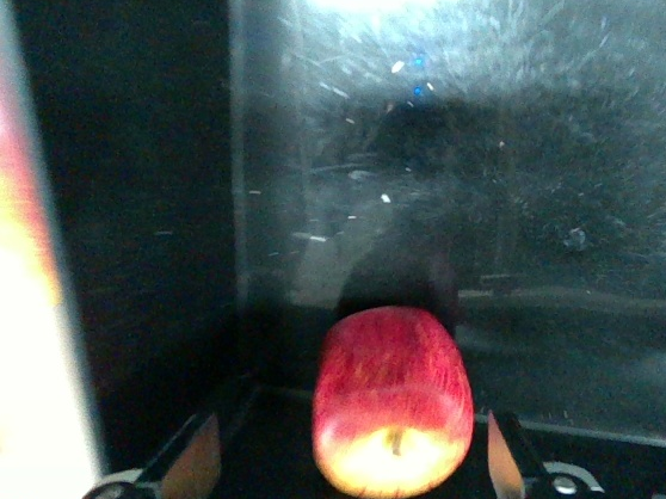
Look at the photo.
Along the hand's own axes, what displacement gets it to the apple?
Right: 1.4 cm, then up: 0.2 cm, then forward: 0.6 cm.

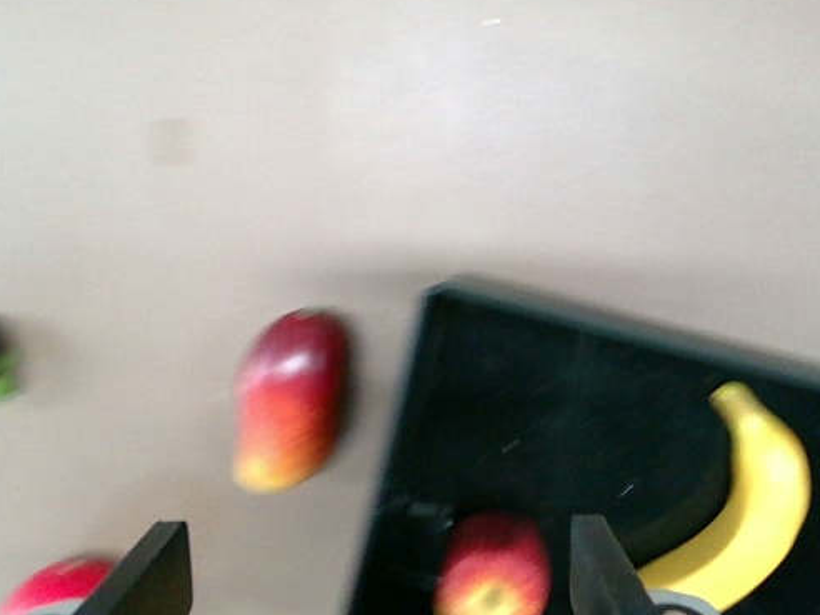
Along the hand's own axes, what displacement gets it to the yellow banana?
Right: 19.2 cm, then down: 11.4 cm, then forward: 20.6 cm.

